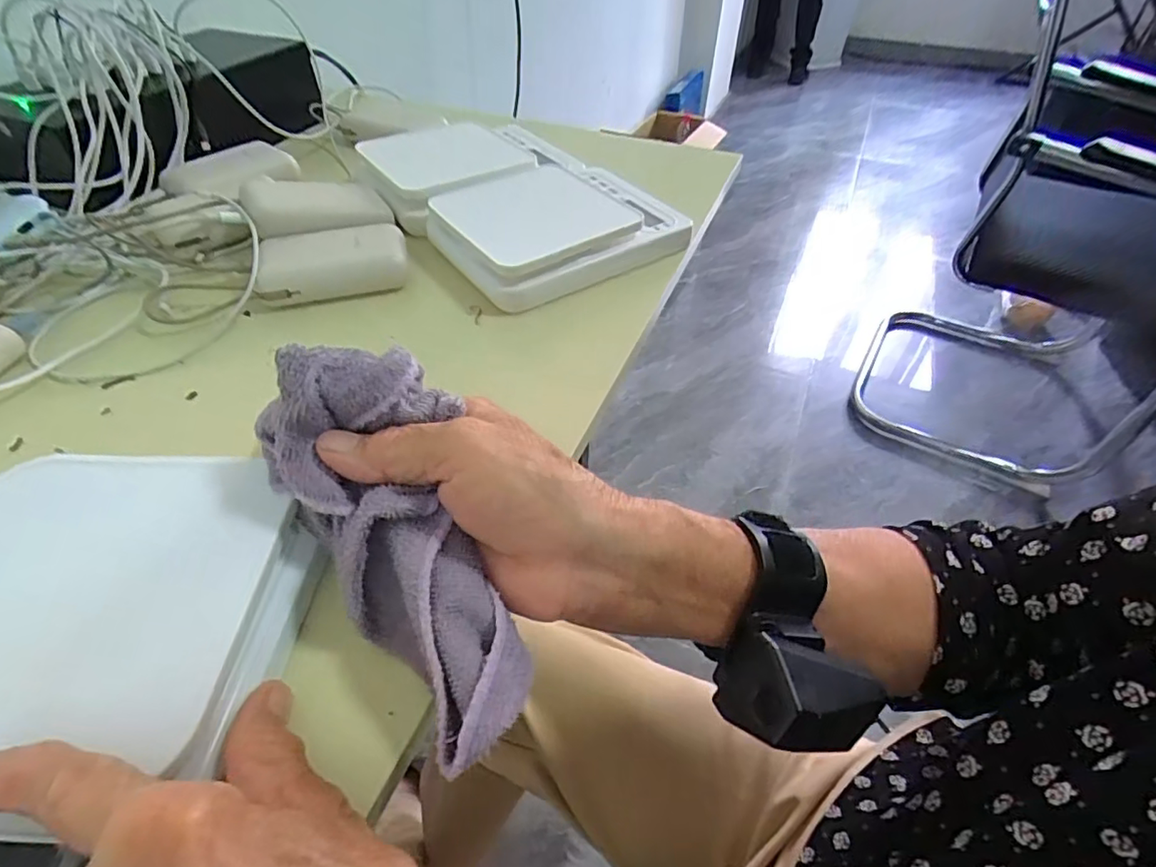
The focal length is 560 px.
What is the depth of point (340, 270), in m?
0.392
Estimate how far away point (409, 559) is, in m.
0.193
